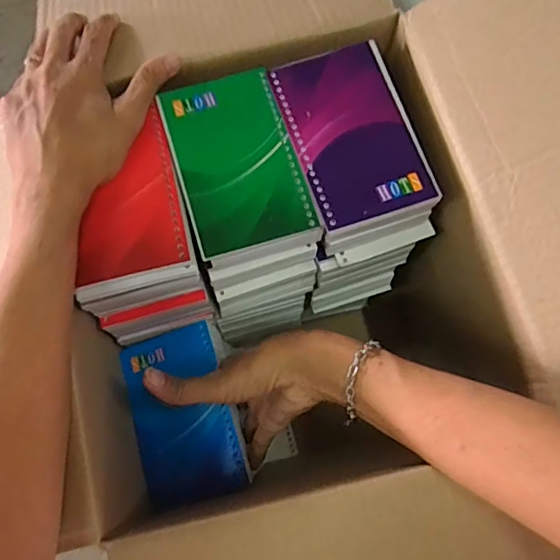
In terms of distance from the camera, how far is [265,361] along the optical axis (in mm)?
340

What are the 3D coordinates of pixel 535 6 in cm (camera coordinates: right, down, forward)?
(16.6, -17.8, 33.8)

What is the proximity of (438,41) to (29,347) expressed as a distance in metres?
0.334

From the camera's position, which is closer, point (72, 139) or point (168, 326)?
point (72, 139)

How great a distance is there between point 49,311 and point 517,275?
0.284 meters

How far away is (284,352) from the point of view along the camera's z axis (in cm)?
33.7

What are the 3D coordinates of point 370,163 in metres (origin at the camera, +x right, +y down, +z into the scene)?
(0.062, -0.080, 0.355)

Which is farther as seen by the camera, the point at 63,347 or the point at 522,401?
the point at 63,347

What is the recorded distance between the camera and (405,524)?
0.962ft

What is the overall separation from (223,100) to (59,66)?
0.113 meters

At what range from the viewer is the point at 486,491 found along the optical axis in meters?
0.257

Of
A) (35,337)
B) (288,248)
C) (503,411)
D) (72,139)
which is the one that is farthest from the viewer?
(288,248)

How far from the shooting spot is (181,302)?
0.394m

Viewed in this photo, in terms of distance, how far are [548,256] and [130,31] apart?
0.344 meters

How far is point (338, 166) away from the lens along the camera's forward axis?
0.355 m

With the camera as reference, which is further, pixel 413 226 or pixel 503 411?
pixel 413 226

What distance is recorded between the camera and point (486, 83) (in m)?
0.349

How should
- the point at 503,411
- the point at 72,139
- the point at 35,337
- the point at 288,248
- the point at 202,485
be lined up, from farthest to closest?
the point at 202,485 → the point at 288,248 → the point at 72,139 → the point at 35,337 → the point at 503,411

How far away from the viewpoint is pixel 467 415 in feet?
0.881

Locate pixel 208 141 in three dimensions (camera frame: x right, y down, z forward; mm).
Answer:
(-50, -97, 363)

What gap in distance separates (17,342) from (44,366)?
0.064 feet

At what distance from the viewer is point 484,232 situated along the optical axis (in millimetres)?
343

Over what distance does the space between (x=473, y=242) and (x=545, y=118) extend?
8.9cm
